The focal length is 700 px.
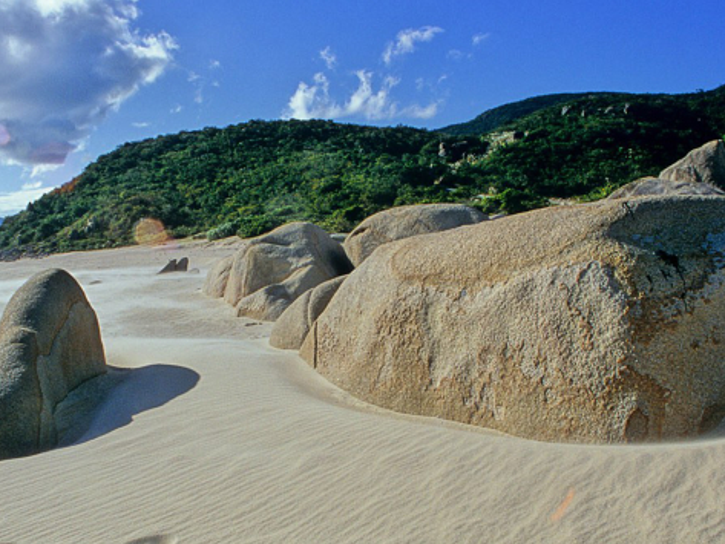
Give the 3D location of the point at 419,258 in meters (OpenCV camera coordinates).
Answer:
(0.39, -0.08, 5.29)

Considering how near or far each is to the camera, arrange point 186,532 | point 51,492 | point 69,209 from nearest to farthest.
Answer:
point 186,532 → point 51,492 → point 69,209

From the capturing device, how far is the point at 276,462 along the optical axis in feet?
13.6

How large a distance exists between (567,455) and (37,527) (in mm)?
2823

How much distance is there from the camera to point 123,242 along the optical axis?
3683cm

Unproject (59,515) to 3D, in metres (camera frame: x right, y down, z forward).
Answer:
(-1.69, 1.35, 3.62)

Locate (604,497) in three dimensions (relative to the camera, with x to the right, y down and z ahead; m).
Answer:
(1.09, 1.04, 3.25)

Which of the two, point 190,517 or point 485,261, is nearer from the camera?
point 190,517

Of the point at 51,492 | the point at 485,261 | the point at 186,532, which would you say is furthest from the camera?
the point at 485,261

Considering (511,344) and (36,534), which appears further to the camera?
(511,344)

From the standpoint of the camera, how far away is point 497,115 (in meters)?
73.9

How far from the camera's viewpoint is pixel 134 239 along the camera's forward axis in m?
36.9

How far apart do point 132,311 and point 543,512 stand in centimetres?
1101

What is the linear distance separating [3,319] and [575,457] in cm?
537

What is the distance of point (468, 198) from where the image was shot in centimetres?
3045

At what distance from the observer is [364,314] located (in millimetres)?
5628

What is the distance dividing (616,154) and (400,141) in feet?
60.4

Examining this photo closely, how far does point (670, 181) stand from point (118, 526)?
51.8 feet

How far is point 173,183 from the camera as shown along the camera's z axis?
48.8 meters

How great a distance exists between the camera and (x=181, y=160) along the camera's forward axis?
179ft

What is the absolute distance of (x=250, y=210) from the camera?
35.4 metres

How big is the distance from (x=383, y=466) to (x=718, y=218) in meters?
2.54

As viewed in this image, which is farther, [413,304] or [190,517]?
[413,304]
